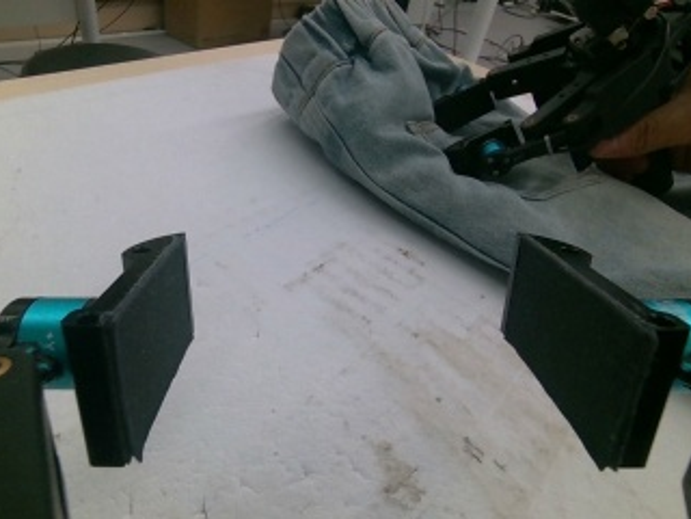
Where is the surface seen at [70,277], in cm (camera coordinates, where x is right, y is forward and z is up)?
(-11.6, 18.8, -0.8)

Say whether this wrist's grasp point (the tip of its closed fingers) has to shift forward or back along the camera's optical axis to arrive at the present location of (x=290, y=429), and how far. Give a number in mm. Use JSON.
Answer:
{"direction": "forward", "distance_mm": 45}

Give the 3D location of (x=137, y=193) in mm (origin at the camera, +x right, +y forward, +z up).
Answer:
(-111, 240, 35)

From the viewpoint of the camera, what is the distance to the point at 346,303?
0.210 meters

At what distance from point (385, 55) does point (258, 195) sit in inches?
4.44

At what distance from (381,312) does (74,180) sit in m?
0.175

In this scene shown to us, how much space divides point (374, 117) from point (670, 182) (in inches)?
7.63

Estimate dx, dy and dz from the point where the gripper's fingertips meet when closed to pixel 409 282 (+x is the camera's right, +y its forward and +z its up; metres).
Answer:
(0.030, 0.116, -0.004)

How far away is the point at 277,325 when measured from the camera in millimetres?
192

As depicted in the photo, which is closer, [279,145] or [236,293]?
[236,293]

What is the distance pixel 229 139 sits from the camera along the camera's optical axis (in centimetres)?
30.4

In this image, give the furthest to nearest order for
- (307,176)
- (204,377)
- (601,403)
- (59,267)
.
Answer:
(307,176) > (59,267) > (204,377) > (601,403)

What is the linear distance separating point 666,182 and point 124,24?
2.631 metres

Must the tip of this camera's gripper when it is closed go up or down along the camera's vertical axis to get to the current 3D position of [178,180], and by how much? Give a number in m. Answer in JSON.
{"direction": "up", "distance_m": 0.052}

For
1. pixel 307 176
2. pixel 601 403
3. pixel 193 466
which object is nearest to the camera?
pixel 601 403

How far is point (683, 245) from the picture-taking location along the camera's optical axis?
0.815 feet

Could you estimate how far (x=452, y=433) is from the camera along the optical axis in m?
0.171

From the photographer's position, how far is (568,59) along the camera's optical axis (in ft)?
0.953

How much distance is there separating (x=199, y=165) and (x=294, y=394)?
0.162 meters

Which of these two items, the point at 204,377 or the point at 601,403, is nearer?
the point at 601,403

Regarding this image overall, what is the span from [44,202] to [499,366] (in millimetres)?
227

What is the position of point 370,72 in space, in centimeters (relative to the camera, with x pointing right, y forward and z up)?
(1.4, 27.8, 11.0)

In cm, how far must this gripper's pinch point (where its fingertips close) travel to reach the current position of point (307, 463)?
7.1

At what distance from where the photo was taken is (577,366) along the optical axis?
0.087 meters

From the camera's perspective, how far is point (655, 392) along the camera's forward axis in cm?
7.3

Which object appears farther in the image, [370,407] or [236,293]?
[236,293]

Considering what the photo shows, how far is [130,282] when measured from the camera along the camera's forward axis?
0.249 feet
